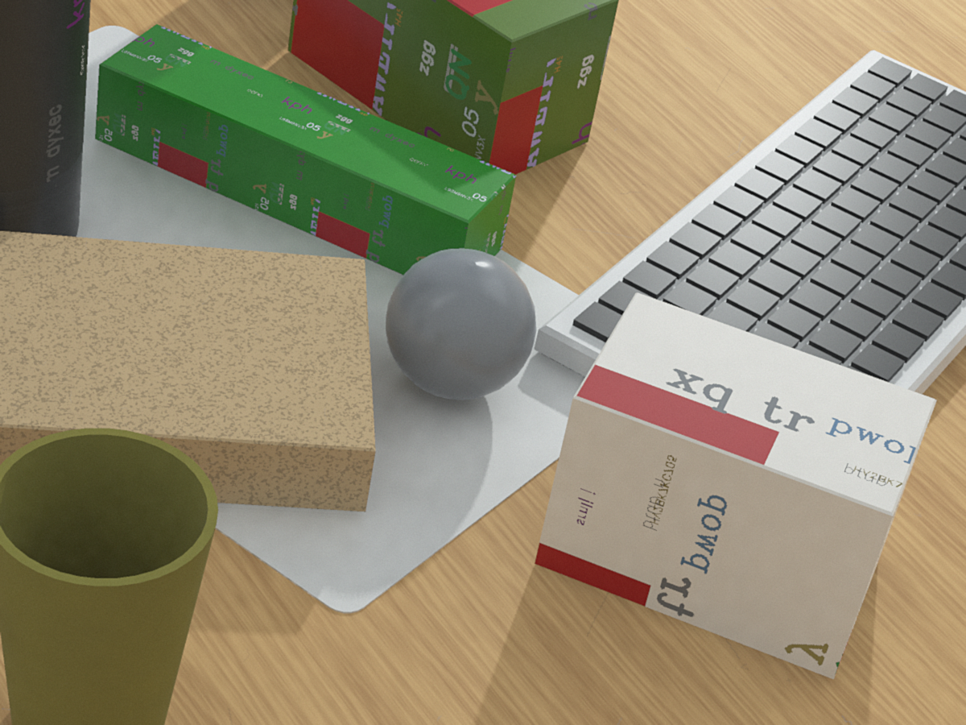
Query: Judging from the image, how far is the ball at (460, 324) from pixel (352, 81) in inches? Reply in plain English.
Result: 8.8 inches or so.
Query: What distance is the box at (297, 153) from the camera at in inches? Reply in plain English.
Result: Its depth is about 35.9 inches.
Query: Report the depth value at the ball at (460, 324). Report lengths in inches. Reply in plain English.
Result: I'd estimate 32.5 inches.
Query: Where along the depth axis is the keyboard at (818, 237), counting from the camera in inches? Reply in plain English.
Result: Somewhere near 37.7 inches.
